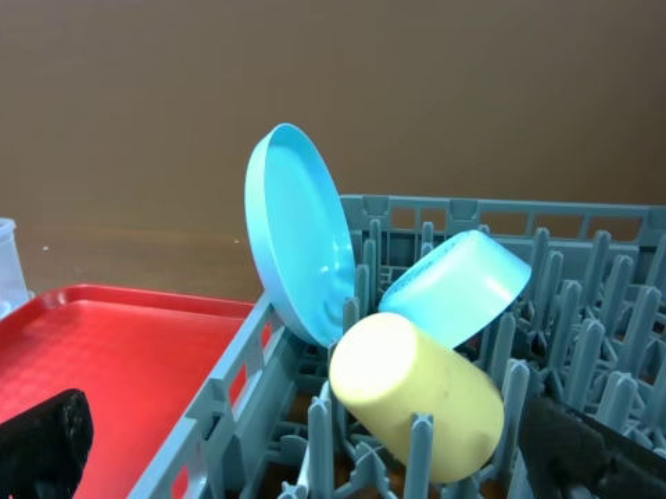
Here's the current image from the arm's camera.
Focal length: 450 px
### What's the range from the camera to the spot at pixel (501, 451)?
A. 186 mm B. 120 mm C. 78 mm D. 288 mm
D

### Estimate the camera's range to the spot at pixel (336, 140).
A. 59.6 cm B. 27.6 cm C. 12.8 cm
A

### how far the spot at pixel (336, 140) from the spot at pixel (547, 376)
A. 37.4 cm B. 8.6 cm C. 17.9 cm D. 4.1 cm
A

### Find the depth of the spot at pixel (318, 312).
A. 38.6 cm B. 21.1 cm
A

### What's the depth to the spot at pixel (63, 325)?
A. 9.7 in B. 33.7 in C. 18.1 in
C

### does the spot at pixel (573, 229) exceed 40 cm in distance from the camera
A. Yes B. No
A

